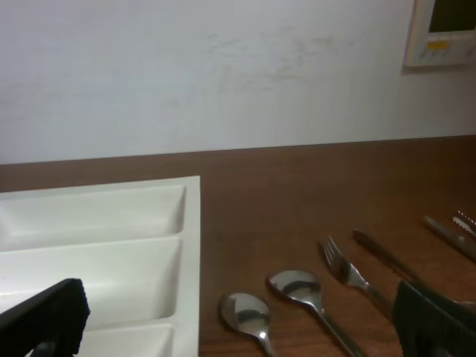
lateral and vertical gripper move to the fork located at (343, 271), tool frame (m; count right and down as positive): [0.109, 0.153]
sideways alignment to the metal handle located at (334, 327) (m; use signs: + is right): 0.083
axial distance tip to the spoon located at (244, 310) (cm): 14.5
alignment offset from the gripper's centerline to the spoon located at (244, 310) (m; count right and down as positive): [0.007, 0.162]
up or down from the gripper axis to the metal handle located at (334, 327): down
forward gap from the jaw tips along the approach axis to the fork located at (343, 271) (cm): 18.9
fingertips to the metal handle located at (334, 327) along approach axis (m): 0.124
